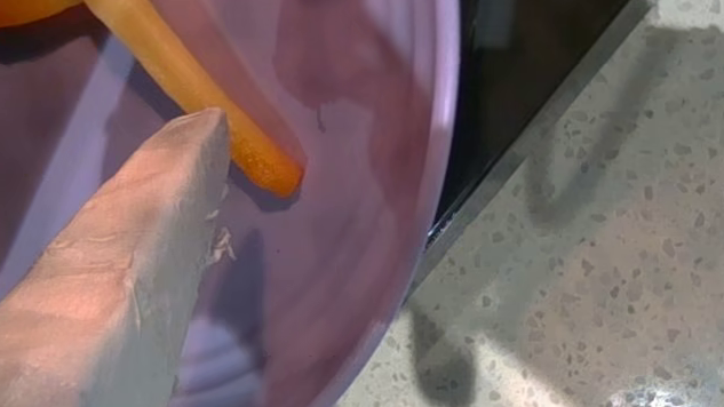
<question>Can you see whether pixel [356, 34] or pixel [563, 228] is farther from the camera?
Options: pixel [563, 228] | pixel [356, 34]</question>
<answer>pixel [563, 228]</answer>
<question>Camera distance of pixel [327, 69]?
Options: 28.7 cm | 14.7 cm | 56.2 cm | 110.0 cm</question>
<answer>14.7 cm</answer>
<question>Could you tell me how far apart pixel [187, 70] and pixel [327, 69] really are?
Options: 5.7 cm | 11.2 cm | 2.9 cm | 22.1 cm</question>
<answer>2.9 cm</answer>
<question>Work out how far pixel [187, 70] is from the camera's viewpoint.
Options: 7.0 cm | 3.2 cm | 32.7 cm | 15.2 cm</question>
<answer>15.2 cm</answer>
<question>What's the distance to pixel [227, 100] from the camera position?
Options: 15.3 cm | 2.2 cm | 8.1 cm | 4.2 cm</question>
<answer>15.3 cm</answer>
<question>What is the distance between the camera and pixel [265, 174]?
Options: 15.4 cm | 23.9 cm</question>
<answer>15.4 cm</answer>
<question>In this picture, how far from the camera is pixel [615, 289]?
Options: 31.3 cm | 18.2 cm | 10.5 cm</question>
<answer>18.2 cm</answer>
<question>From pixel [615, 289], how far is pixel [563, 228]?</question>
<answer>2.0 cm.</answer>
